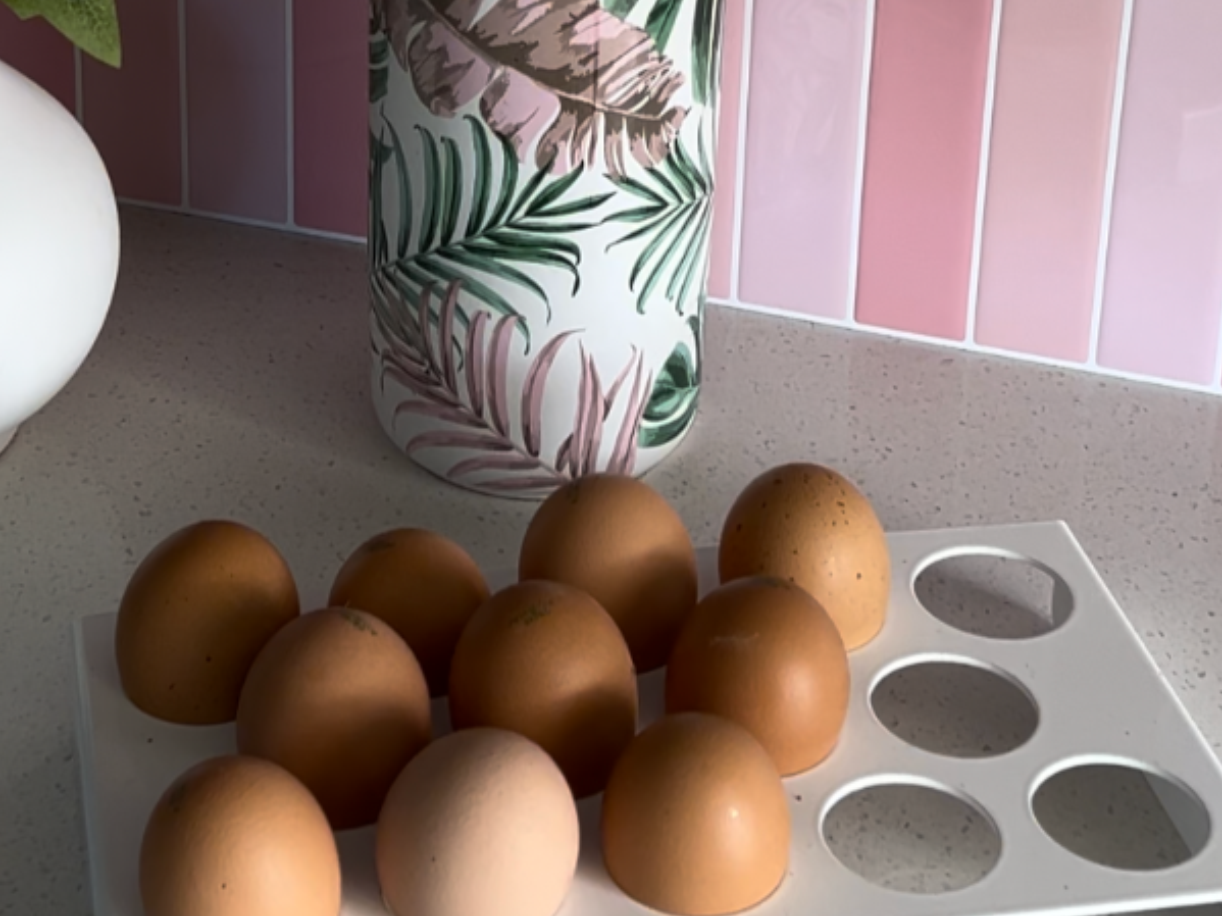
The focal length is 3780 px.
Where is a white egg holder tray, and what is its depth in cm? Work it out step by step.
Position in the image: (808, 900)
Endpoints: (94, 910), (1216, 768)
Apparent size = √((1216 − 94)² + (910 − 768)²) = 1131 px
Physical size ≈ 27.2 cm
Depth = focal length × physical size ÷ apparent size = 3780 × 27.2 ÷ 1131 = 90.9 cm
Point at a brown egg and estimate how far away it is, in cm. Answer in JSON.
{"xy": [239, 870], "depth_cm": 86.1}
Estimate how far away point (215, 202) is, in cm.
122.7
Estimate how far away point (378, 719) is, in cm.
90.9
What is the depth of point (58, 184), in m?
1.055
